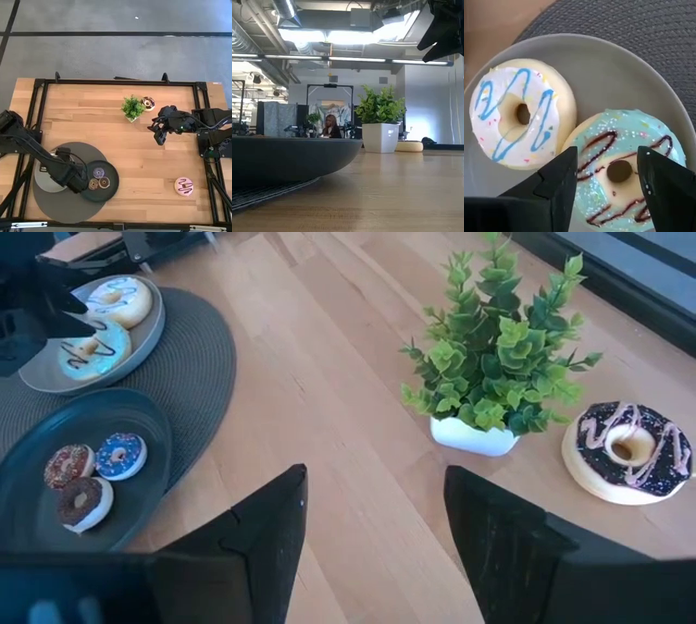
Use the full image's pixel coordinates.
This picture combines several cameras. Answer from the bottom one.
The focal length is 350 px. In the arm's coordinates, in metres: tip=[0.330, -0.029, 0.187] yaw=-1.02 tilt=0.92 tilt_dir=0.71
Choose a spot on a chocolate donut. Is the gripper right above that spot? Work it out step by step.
Chocolate donut: at (630, 451)
Going straight down, the gripper lands at: (412, 577)
Error right in the image ≈ 0.172 m
Error up in the image ≈ 0.082 m
Image right, in the arm's axes = (cos(yaw), sin(yaw)) = (cos(-1.02), sin(-1.02)) = (0.523, -0.852)
Image up, in the arm's axes = (-sin(yaw), cos(yaw)) = (0.852, 0.523)
Move = error right · image right + error up · image up = 0.172 · (0.523, -0.852) + 0.082 · (0.852, 0.523) = (0.160, -0.104) m
Goal = tip + move = (0.330, -0.029) + (0.160, -0.104) = (0.490, -0.133) m
Distance to move = √(0.160² + (-0.104)²) = 0.191 m
Lined up (within 0.02 m)? 0.191 ≥ 0.02, so no
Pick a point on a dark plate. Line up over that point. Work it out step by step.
Dark plate: at (43, 428)
Going straight down, the gripper lands at: (412, 577)
Error right in the image ≈ -0.369 m
Error up in the image ≈ 0.147 m
Image right, in the arm's axes = (cos(yaw), sin(yaw)) = (cos(-1.02), sin(-1.02)) = (0.523, -0.852)
Image up, in the arm's axes = (-sin(yaw), cos(yaw)) = (0.852, 0.523)
Move = error right · image right + error up · image up = -0.369 · (0.523, -0.852) + 0.147 · (0.852, 0.523) = (-0.068, 0.391) m
Goal = tip + move = (0.330, -0.029) + (-0.068, 0.391) = (0.262, 0.362) m
Distance to move = √((-0.068)² + 0.391²) = 0.397 m
Lined up before moving (within 0.02 m)? 0.397 ≥ 0.02, so no
